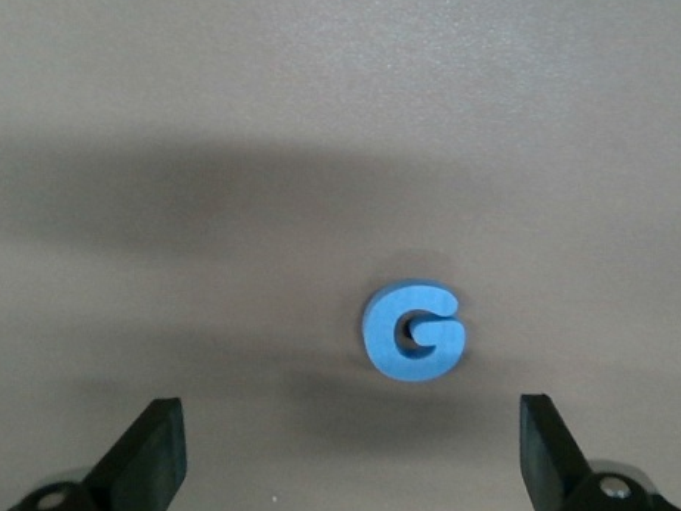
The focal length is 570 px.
Grasp planning: width of the small blue foam letter?
3.1 centimetres

